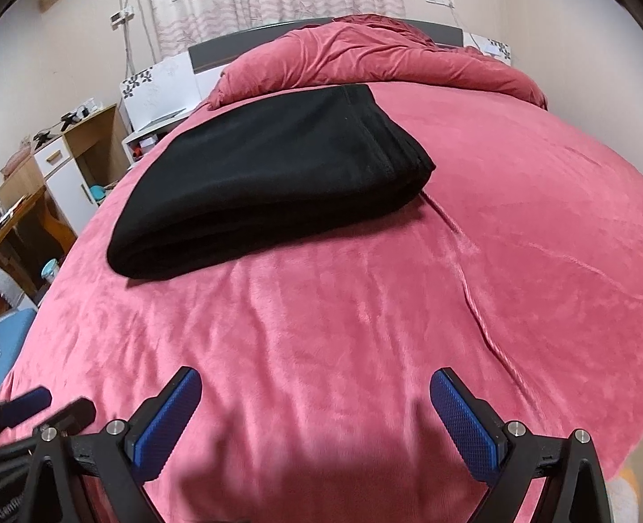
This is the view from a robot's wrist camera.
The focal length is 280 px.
Operator: depth of pixel (465, 278)
In millimetres, please.
Robot: Approximately 195mm
Operator: Depth check: is pixel (294, 472) in front of pixel (347, 204) from the camera's point of view?
Robot: Yes
Operator: how far away is pixel (323, 54) from the camera in this shot
In millimetres, please.
Robot: Approximately 894mm
Operator: Estimate depth: pixel (401, 112). In millimetres, please.
Robot: Approximately 510mm
